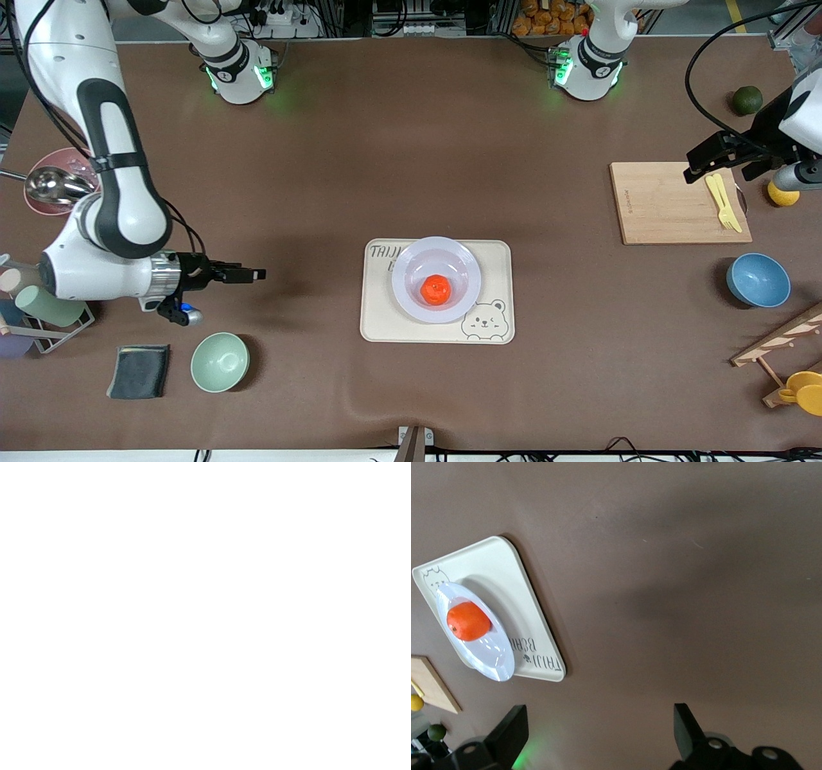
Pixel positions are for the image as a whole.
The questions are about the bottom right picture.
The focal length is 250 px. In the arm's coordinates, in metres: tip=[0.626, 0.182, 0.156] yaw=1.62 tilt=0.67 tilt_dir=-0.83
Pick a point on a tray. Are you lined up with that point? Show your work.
Tray: at (521, 603)
Where the gripper would land if it went straight down: (679, 609)
Gap right in the image ≈ -0.267 m
Gap up in the image ≈ -0.057 m (measured parallel to the ground, though from here the point appears above the landing spot)
Image right, in the arm's axes = (cos(yaw), sin(yaw)) = (cos(1.62), sin(1.62)) = (-0.049, 0.999)
Image up, in the arm's axes = (-sin(yaw), cos(yaw)) = (-0.999, -0.049)
Move = gap right × image right + gap up × image up = -0.267 × (-0.049, 0.999) + (-0.057) × (-0.999, -0.049) = (0.070, -0.264) m
New position = tip + move = (0.626, 0.182) + (0.070, -0.264) = (0.696, -0.082) m
Length of the move = √(0.070² + (-0.264)²) = 0.273 m
Lined up (within 0.02 m)? 0.273 ≥ 0.02, so no
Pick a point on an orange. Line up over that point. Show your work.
Orange: at (468, 622)
Where the gripper would land if it went straight down: (679, 609)
Gap right in the image ≈ -0.366 m
Gap up in the image ≈ -0.098 m
Image right, in the arm's axes = (cos(yaw), sin(yaw)) = (cos(1.62), sin(1.62)) = (-0.049, 0.999)
Image up, in the arm's axes = (-sin(yaw), cos(yaw)) = (-0.999, -0.049)
Move = gap right × image right + gap up × image up = -0.366 × (-0.049, 0.999) + (-0.098) × (-0.999, -0.049) = (0.116, -0.361) m
New position = tip + move = (0.626, 0.182) + (0.116, -0.361) = (0.742, -0.179) m
Length of the move = √(0.116² + (-0.361)²) = 0.379 m
Lined up already (within 0.02 m)? 0.379 ≥ 0.02, so no
